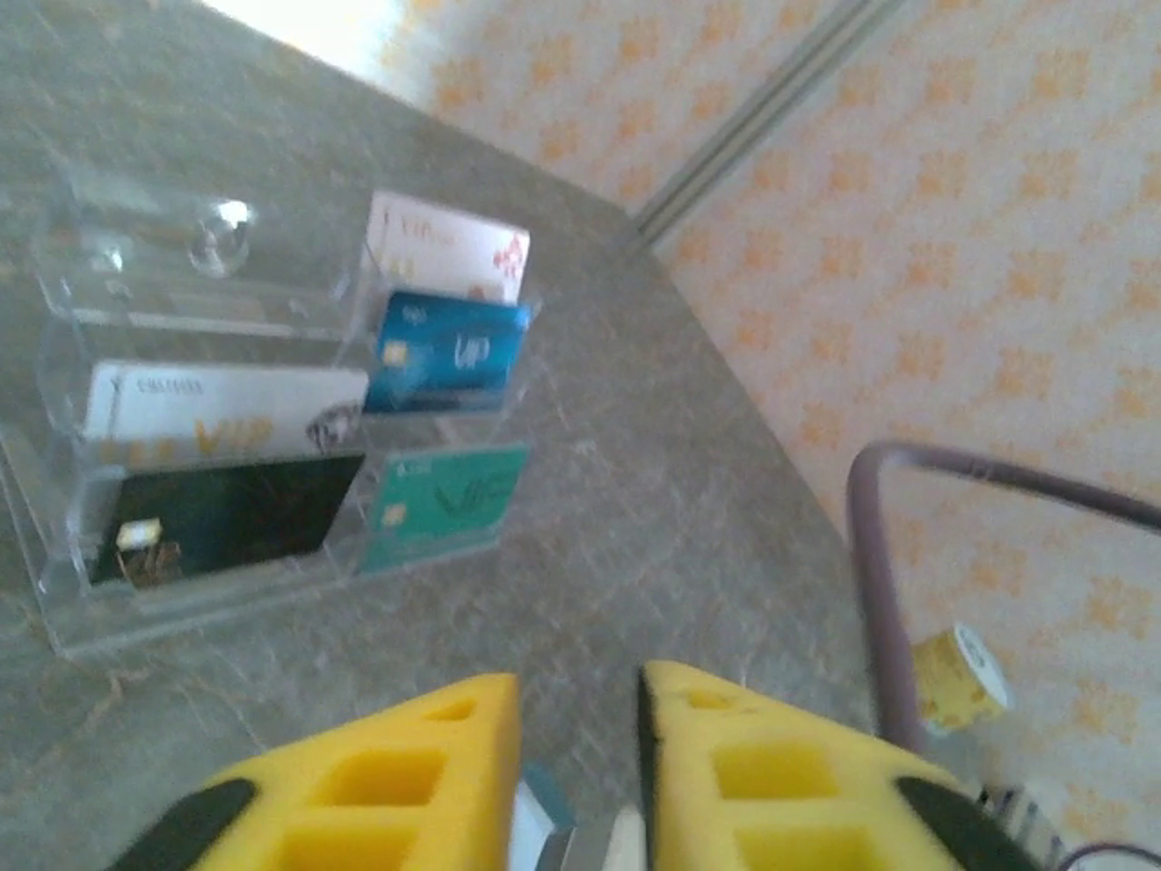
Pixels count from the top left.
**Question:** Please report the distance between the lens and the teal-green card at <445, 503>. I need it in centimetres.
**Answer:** about 31.8 centimetres

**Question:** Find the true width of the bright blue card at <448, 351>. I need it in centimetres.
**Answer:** about 5.2 centimetres

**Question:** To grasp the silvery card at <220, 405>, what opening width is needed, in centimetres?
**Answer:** about 3.2 centimetres

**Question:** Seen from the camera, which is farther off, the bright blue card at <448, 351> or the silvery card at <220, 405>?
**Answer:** the bright blue card

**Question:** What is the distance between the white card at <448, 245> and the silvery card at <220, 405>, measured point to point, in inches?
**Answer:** about 4.9 inches

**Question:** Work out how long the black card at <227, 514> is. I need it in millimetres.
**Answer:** about 79 millimetres

